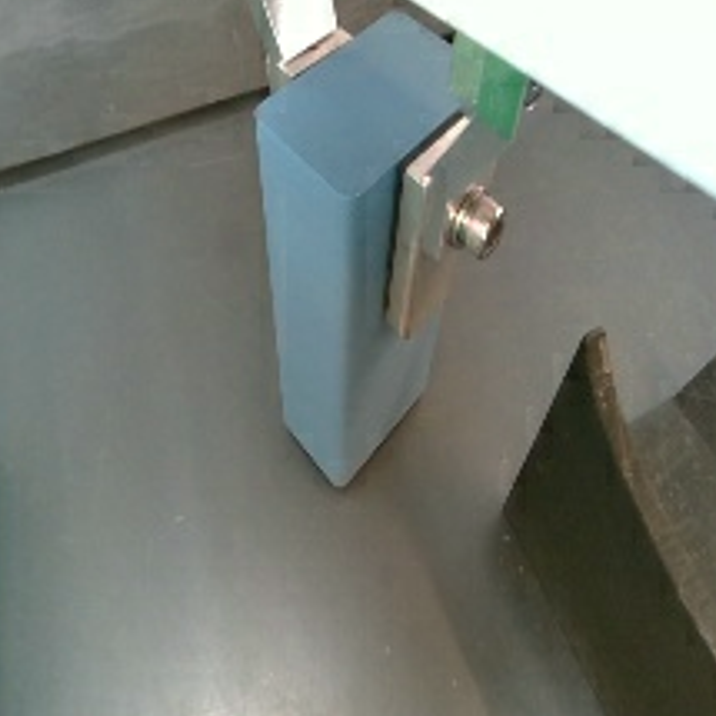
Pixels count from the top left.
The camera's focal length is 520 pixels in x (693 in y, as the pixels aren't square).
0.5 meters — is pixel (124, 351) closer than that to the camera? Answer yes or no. Yes
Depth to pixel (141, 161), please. Approx. 0.268 meters
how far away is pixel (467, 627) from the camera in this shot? Approx. 0.170 meters
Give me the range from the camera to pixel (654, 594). Approx. 0.127 meters
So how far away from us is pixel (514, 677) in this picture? Approx. 0.164 meters
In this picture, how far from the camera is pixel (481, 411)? Approx. 0.207 meters
